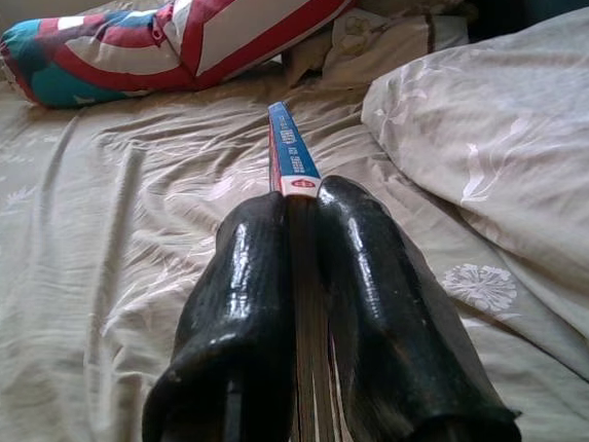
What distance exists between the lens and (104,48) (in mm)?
912

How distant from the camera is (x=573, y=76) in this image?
43.7 centimetres

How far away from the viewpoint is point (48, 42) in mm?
932

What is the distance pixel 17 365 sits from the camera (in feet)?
1.297

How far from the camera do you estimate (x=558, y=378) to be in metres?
0.292

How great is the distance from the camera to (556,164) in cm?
33.9

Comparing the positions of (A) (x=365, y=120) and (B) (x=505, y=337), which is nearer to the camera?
(B) (x=505, y=337)

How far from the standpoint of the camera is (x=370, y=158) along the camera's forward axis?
1.938ft

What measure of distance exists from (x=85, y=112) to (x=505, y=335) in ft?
3.210

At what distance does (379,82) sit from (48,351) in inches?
21.44

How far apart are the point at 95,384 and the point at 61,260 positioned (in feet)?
0.754

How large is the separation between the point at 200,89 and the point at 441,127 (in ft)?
2.071

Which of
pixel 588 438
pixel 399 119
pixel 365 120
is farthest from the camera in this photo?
pixel 365 120

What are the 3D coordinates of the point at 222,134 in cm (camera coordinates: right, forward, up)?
(-13.4, 75.3, 16.0)

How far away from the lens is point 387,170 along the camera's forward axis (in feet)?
1.830

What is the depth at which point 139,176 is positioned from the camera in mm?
678

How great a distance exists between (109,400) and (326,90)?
66.6 centimetres

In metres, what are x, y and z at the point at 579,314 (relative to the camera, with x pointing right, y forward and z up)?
(0.200, 0.288, -0.065)

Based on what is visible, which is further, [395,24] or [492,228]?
[395,24]

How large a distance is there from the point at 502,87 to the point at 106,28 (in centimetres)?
85.9

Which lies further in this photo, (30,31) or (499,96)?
(30,31)

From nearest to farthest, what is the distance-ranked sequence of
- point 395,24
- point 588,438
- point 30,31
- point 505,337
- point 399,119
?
point 588,438 < point 505,337 < point 399,119 < point 395,24 < point 30,31

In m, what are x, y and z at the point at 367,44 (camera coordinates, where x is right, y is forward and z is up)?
(0.147, 0.821, 0.357)
